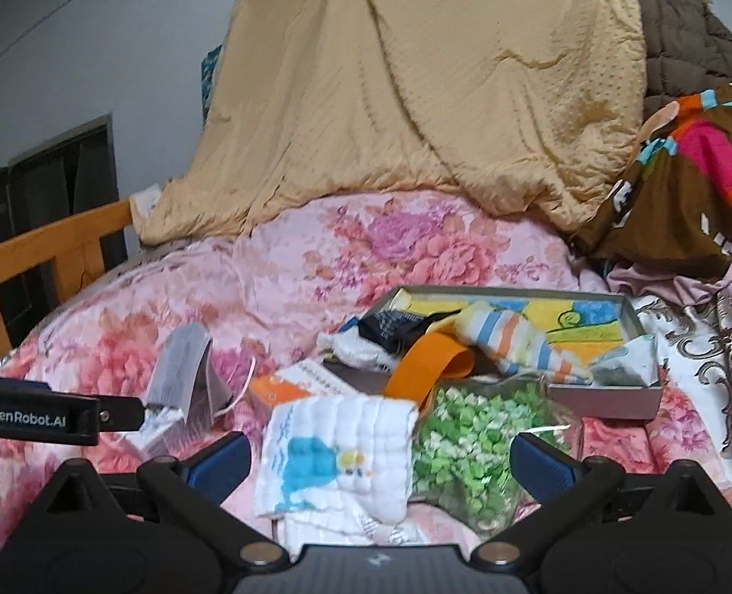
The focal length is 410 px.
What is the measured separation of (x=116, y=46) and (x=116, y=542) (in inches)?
75.33

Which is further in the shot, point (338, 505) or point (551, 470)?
point (338, 505)

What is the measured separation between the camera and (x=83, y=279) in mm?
633

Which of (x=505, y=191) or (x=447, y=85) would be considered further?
(x=447, y=85)

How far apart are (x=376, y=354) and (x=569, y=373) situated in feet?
0.651

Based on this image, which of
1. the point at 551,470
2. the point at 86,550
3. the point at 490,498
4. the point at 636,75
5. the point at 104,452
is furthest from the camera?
the point at 636,75

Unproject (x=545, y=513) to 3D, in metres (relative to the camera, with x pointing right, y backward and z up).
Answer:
(0.034, -0.063, -0.040)

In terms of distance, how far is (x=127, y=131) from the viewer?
1.349 m

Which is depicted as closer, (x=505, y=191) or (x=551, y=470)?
(x=551, y=470)

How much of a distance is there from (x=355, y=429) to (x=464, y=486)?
0.288ft

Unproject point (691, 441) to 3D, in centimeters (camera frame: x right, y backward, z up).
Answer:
(29.5, -26.1, -12.3)

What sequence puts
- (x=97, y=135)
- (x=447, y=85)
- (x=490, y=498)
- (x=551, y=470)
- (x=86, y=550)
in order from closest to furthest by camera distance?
(x=86, y=550), (x=551, y=470), (x=490, y=498), (x=447, y=85), (x=97, y=135)

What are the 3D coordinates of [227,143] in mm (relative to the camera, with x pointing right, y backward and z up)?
(-395, -1059, 446)

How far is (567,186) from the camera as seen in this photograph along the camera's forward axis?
71.2 centimetres

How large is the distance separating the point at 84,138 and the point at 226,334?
1628mm

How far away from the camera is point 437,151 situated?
0.827m

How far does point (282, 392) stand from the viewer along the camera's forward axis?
1.208 ft

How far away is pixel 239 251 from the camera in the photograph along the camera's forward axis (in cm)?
72.3

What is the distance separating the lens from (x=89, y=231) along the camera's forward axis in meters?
0.638

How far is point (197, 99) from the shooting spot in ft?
4.148

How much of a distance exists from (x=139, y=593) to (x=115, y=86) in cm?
187.2

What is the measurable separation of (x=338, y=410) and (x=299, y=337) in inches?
10.04

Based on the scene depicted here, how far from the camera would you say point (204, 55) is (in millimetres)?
1203
